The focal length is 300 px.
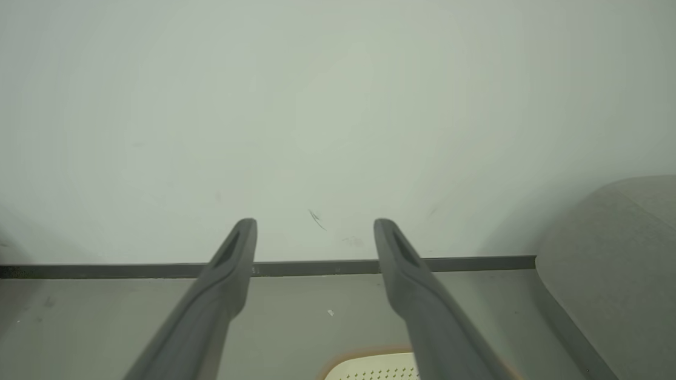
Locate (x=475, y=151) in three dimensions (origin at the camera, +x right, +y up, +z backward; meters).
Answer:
(0.259, 0.074, -0.566)

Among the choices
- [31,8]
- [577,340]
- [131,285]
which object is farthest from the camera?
[131,285]

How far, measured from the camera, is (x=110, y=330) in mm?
560

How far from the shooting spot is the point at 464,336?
0.064 metres

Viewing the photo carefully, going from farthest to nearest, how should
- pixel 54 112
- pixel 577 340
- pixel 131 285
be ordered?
pixel 131 285 > pixel 577 340 > pixel 54 112

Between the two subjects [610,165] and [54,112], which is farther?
[610,165]

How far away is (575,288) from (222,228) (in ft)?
2.241

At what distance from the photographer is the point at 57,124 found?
1.587ft

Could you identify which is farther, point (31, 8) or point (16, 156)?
point (16, 156)

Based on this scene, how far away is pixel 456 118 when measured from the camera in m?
0.527

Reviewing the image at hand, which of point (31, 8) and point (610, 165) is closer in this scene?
point (31, 8)

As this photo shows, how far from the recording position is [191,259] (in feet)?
2.239

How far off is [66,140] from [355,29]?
1.826 feet

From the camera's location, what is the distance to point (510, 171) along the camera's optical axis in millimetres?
595

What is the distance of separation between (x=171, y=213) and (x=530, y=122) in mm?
725

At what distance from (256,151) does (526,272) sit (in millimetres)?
709

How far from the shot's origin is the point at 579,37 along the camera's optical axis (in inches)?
17.98

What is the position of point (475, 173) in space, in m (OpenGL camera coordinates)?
(0.270, 0.034, -0.594)

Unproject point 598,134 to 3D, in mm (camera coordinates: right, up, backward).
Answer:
(492, 104, -557)

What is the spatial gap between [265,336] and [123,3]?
620 millimetres

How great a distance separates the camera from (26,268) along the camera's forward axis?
657 millimetres

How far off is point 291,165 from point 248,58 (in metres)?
0.200

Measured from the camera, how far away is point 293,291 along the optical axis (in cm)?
67.0
